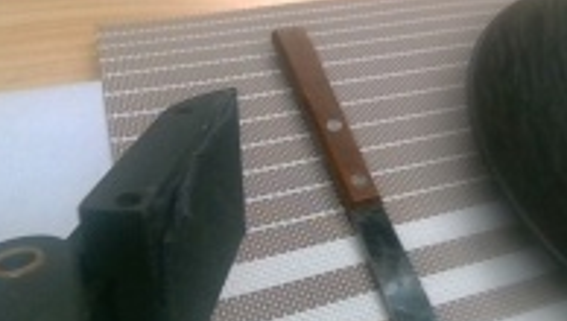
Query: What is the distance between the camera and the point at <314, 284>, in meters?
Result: Roughly 0.215 meters from the viewpoint.
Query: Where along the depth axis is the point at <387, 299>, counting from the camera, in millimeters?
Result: It's about 211 millimeters away.
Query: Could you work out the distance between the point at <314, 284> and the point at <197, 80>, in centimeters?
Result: My estimate is 10.7 centimeters.
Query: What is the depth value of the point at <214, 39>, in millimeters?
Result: The point at <214, 39> sits about 296 millimeters away.
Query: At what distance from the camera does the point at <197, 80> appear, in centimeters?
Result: Estimated at 27.4 centimeters.
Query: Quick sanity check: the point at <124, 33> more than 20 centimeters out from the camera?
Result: yes
